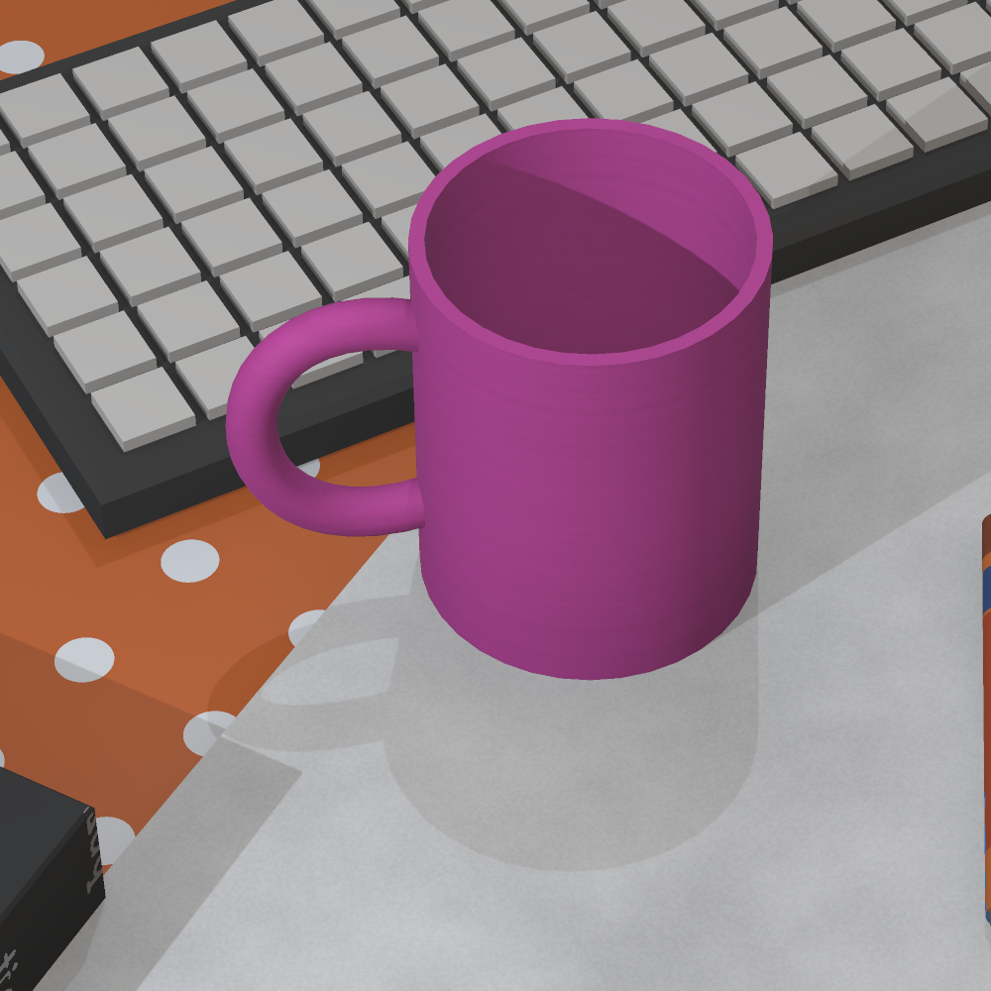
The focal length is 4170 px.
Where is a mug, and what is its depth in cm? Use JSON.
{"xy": [553, 449], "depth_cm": 76.8}
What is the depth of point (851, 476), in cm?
85.1
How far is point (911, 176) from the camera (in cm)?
89.7
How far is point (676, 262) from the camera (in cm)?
81.4
